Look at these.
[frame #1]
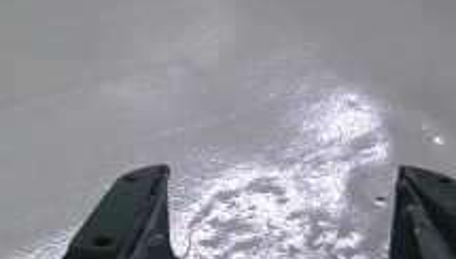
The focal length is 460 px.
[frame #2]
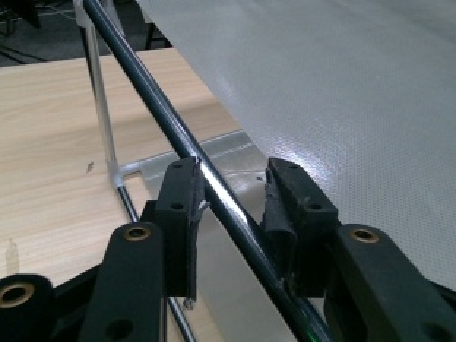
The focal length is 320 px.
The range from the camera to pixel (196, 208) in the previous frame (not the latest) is 245 millimetres.
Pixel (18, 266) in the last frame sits 255 millimetres from the camera.
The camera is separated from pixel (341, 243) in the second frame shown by 72 millimetres.
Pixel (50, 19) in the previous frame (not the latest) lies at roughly 388 millimetres from the camera.
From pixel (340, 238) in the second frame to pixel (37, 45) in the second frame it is 1910 millimetres.
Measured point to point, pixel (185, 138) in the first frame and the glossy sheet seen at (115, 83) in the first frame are 76 millimetres apart.
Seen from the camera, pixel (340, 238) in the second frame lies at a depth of 73 millimetres.
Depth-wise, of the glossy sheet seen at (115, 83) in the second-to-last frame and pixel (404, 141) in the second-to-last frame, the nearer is pixel (404, 141) in the second-to-last frame.
